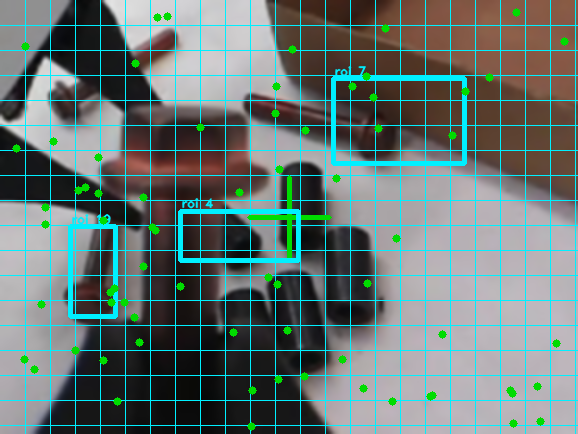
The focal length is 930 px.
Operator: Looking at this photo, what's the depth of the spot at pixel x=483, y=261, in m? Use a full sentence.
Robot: The distance between the camera and the spot at pixel x=483, y=261 comes out to 0.367 m.
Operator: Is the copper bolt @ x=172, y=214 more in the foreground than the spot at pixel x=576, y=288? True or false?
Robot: True.
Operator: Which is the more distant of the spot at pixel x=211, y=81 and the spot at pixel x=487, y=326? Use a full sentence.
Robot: Of the pair the spot at pixel x=211, y=81 and the spot at pixel x=487, y=326, the one farther out is the spot at pixel x=211, y=81.
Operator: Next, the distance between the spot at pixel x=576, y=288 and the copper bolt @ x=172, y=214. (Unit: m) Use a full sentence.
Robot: Measured point to point, the spot at pixel x=576, y=288 and the copper bolt @ x=172, y=214 are 0.278 m apart.
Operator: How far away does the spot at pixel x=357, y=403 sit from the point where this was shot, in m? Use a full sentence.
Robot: The spot at pixel x=357, y=403 is at a depth of 0.340 m.
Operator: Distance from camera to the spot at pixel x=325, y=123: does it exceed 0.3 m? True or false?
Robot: True.
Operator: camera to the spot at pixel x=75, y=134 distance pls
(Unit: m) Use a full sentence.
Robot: Measured from the camera, the spot at pixel x=75, y=134 is 0.447 m away.
